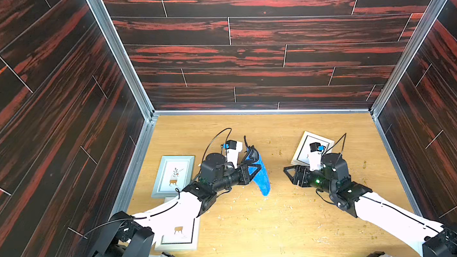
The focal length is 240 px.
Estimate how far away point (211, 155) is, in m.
0.681
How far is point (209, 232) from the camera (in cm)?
85.2
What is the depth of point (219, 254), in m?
0.810
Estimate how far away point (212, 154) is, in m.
0.684
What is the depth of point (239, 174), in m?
0.738
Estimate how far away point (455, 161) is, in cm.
76.8
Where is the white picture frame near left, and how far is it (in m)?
(185, 235), 0.839 m
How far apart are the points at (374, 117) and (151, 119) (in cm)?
117.6
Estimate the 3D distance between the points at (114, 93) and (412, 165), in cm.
126.8
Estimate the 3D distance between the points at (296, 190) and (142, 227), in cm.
63.8
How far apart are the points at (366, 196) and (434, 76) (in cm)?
58.3
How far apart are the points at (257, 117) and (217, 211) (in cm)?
52.3
